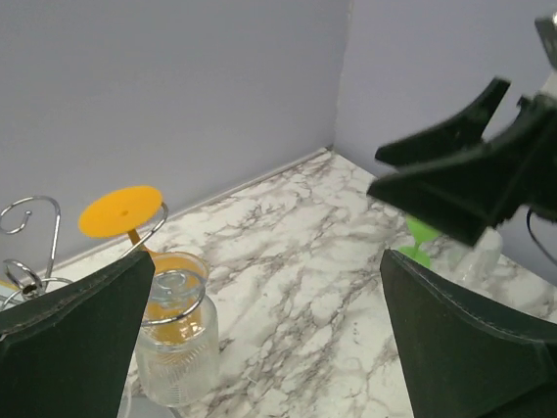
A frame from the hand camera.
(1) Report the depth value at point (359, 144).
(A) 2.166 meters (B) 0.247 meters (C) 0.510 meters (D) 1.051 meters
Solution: D
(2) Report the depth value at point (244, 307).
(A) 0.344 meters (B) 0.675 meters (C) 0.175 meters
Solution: B
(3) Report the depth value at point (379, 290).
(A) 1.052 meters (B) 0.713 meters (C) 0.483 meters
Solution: B
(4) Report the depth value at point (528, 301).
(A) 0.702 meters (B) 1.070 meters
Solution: A
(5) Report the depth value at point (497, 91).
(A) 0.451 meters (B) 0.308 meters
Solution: B
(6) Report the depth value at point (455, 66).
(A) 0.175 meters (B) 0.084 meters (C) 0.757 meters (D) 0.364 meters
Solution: C
